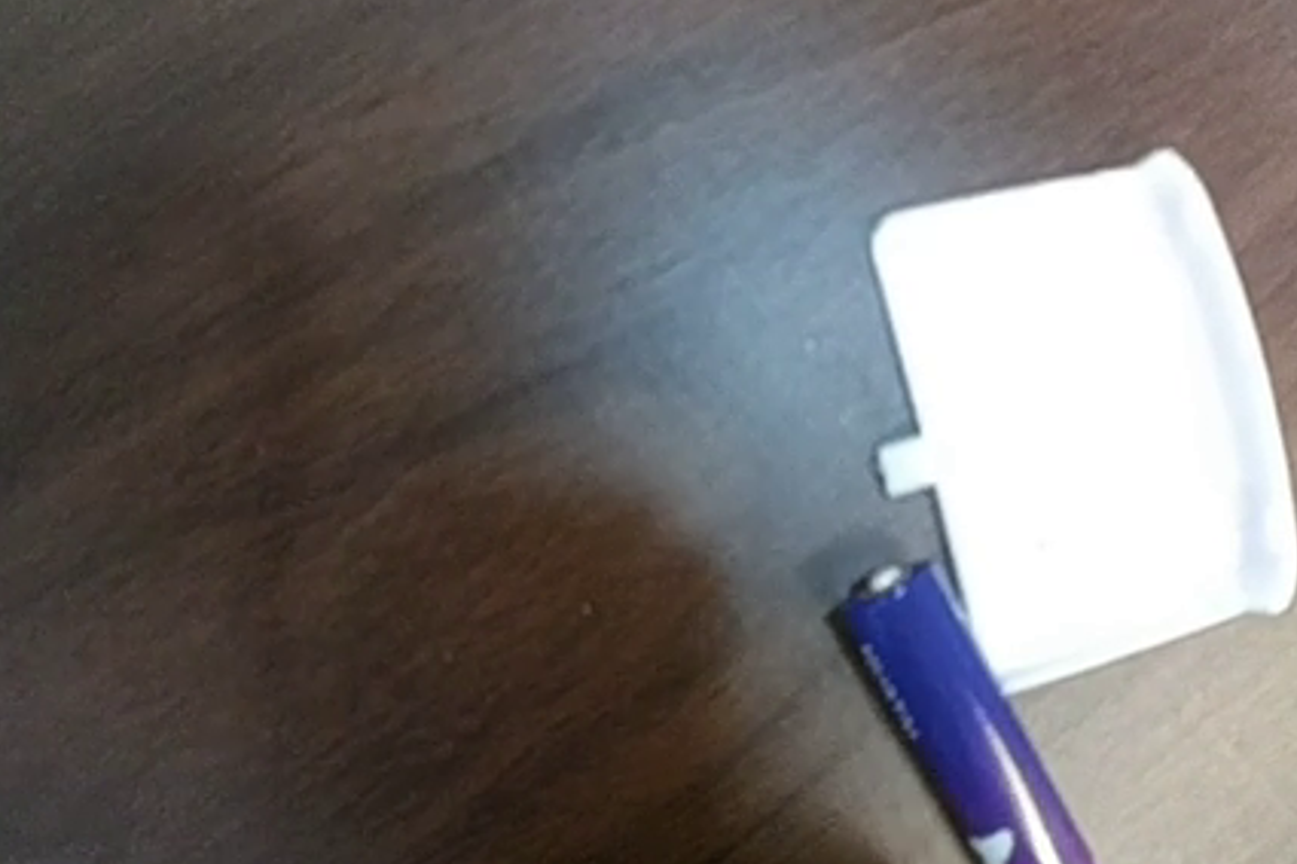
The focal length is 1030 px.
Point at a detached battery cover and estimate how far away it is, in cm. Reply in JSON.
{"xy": [1097, 447], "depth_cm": 10.1}
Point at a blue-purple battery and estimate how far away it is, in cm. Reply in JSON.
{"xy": [907, 630], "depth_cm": 9.4}
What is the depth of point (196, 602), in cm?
9.4
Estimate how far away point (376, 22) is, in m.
0.099
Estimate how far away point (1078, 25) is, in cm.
10.6
